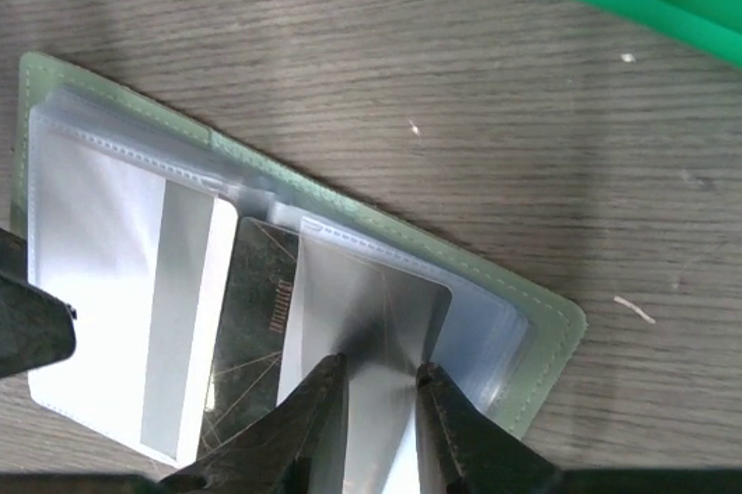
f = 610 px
[request] To centre the dark card at pixel (x=256, y=309) by trimming the frame, which side should I trim, right or left?
1: right
2: left
[reply] 1
[request] If things can only be pushed leftward in the camera's view, which of the dark card at pixel (x=256, y=309) or the silvery card at pixel (x=373, y=295) should be pushed to widen the gap between them?
1: the silvery card
2: the dark card
[reply] 2
[request] Reading the photo left to right like a line of English text, do you come to the card holder at pixel (x=534, y=337) before or after the photo's centre?
1: before
2: after
[reply] 2
[request] Scanning sideways across the image, starting from which edge, right or left, would the card holder at pixel (x=534, y=337) turn up sooner?
1: left
2: right
[reply] 2
